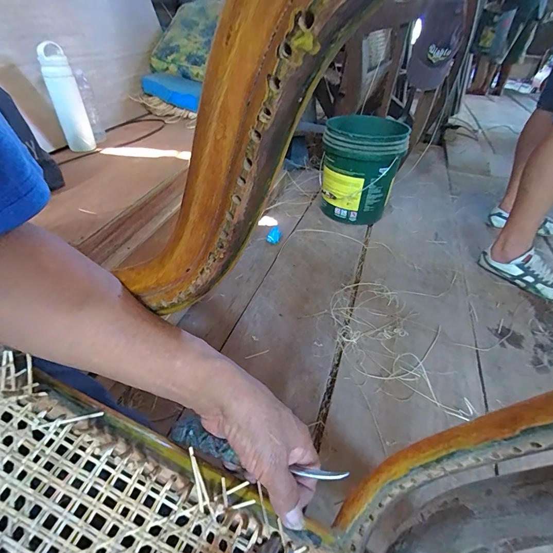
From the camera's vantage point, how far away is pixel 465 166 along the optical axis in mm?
1856

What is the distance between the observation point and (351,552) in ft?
0.855

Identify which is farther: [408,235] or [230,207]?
[408,235]

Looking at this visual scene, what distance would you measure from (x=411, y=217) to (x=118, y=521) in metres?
1.328

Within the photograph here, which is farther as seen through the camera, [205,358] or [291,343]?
[291,343]

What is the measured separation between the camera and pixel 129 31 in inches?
44.66

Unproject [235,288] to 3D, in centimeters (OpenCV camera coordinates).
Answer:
(-12.2, 3.6, 96.6)

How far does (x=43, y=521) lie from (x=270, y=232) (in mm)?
1006

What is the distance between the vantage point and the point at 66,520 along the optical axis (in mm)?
232

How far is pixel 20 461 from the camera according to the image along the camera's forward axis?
24.6 centimetres

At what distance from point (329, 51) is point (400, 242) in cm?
116.4

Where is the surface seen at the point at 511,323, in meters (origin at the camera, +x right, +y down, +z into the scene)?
(0.618, 0.123, 0.868)

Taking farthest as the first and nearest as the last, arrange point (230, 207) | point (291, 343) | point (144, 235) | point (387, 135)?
point (387, 135), point (291, 343), point (144, 235), point (230, 207)

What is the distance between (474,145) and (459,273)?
5.086ft

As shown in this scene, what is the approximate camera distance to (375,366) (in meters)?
0.747

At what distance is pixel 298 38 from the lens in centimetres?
12.6

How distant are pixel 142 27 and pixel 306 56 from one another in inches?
55.85

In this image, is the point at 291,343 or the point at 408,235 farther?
the point at 408,235

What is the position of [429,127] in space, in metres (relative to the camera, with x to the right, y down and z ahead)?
(1.035, -1.010, 2.232)

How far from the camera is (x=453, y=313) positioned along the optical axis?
0.883m

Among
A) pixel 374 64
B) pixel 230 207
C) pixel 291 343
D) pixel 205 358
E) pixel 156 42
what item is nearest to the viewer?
pixel 230 207

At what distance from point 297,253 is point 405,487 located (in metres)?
0.876

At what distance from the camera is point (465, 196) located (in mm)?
1509
